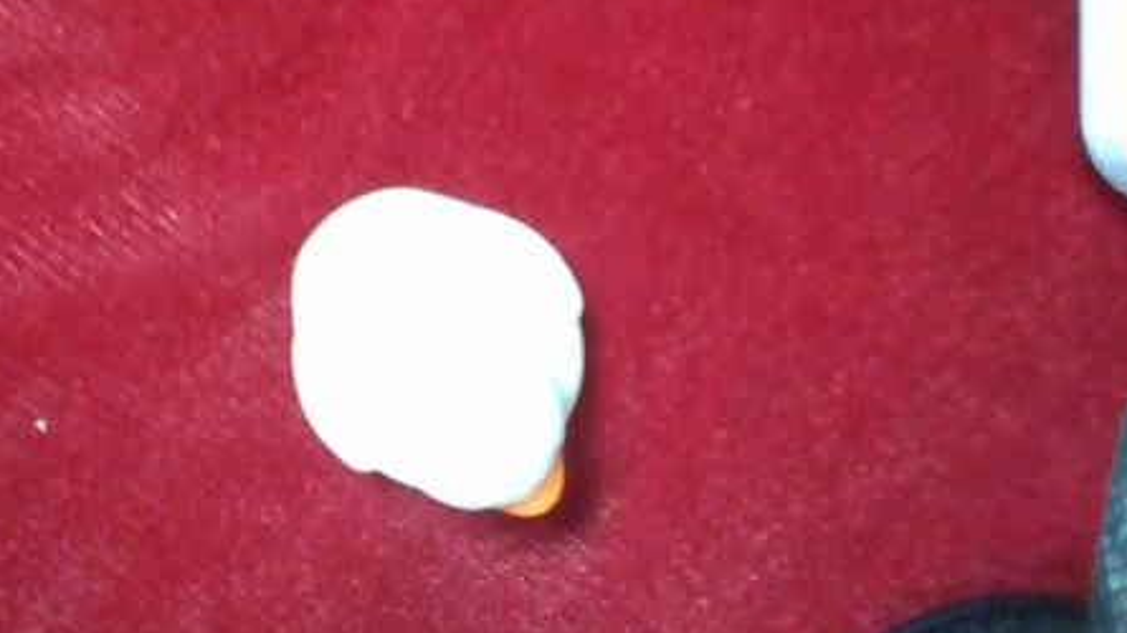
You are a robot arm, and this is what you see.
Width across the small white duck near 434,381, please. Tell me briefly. 0.046 m
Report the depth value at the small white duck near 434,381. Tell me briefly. Maybe 0.222 m.
